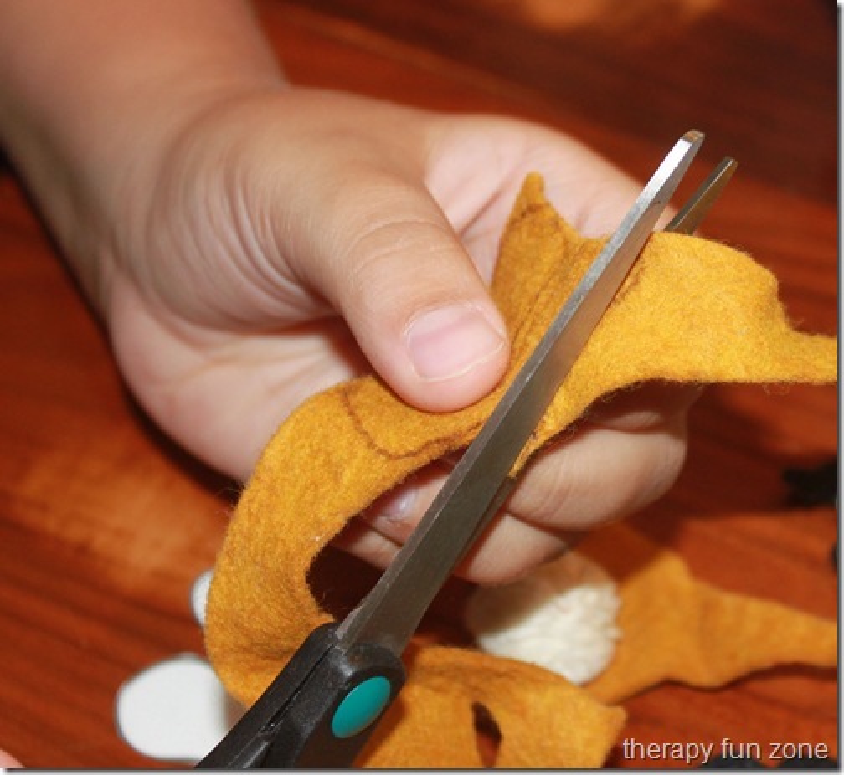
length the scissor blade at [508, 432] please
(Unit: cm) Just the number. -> 8.5
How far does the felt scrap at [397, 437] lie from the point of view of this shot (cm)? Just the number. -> 26.9
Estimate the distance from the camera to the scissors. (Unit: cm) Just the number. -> 25.9
